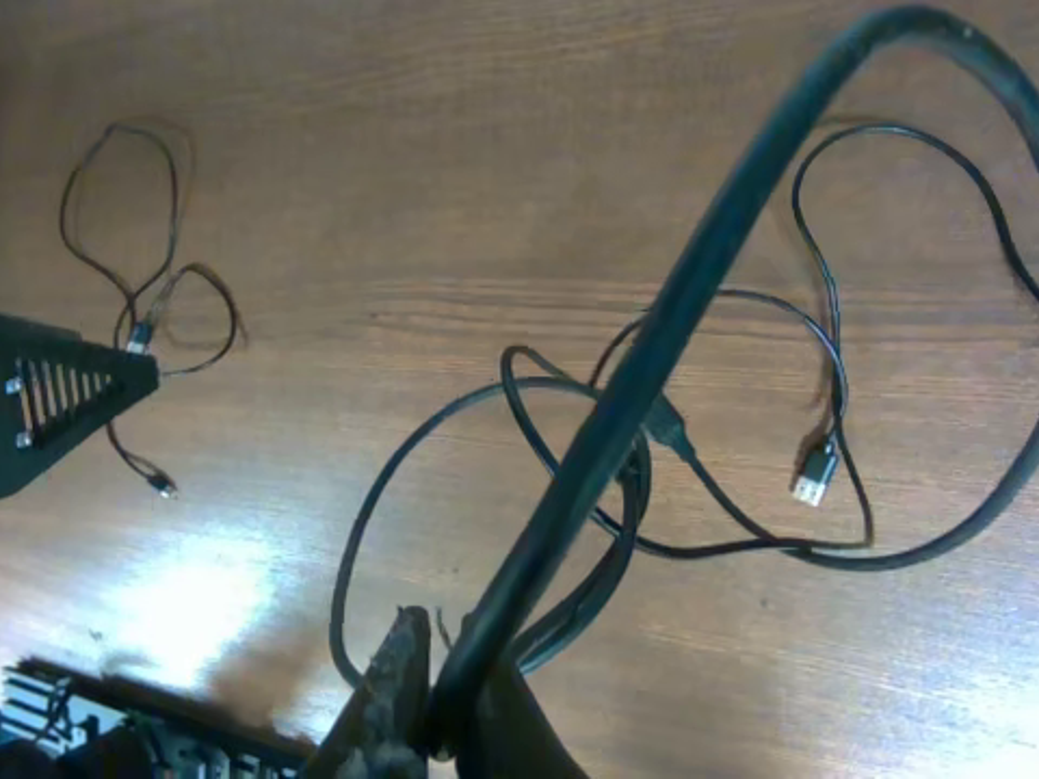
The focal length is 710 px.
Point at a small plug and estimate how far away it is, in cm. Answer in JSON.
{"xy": [821, 457], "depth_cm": 37.5}
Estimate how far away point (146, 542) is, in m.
0.61
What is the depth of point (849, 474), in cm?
37.1
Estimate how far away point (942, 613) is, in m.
0.35
